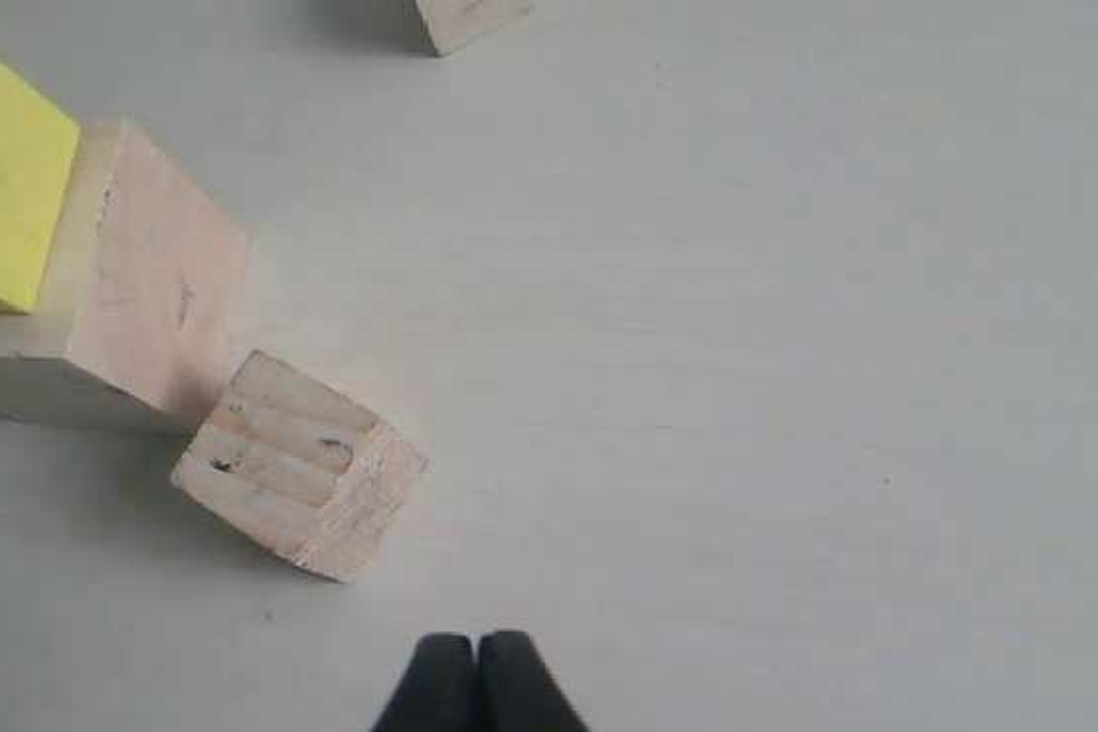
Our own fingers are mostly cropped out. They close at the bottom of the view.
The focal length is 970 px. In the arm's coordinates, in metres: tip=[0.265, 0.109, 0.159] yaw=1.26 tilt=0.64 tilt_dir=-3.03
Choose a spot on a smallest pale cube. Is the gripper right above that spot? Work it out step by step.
Smallest pale cube: pixel (293, 462)
Spot straight below the gripper: (627, 678)
Gap right in the picture ≈ -0.092 m
Gap up in the picture ≈ 0.060 m
Picture right, in the arm's axes = (cos(yaw), sin(yaw)) = (cos(1.26), sin(1.26)) = (0.306, 0.952)
Picture up, in the arm's axes = (-sin(yaw), cos(yaw)) = (-0.952, 0.306)
Move = gap right * picture right + gap up * picture up = -0.092 * (0.306, 0.952) + 0.060 * (-0.952, 0.306) = (-0.085, -0.069) m
Goal = tip + move = (0.265, 0.109) + (-0.085, -0.069) = (0.180, 0.040) m
Length of the move = sqrt((-0.085)^2 + (-0.069)^2) = 0.109 m
Lined up (within 0.02 m)? 0.109 >= 0.02, so no
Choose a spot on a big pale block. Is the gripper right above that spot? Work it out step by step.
Big pale block: pixel (125, 334)
Spot straight below the gripper: (627, 678)
Gap right in the picture ≈ -0.148 m
Gap up in the picture ≈ 0.102 m
Picture right, in the arm's axes = (cos(yaw), sin(yaw)) = (cos(1.26), sin(1.26)) = (0.306, 0.952)
Picture up, in the arm's axes = (-sin(yaw), cos(yaw)) = (-0.952, 0.306)
Move = gap right * picture right + gap up * picture up = -0.148 * (0.306, 0.952) + 0.102 * (-0.952, 0.306) = (-0.142, -0.110) m
Goal = tip + move = (0.265, 0.109) + (-0.142, -0.110) = (0.123, -0.001) m
Length of the move = sqrt((-0.142)^2 + (-0.110)^2) = 0.180 m
Lined up (within 0.02 m)? 0.180 >= 0.02, so no
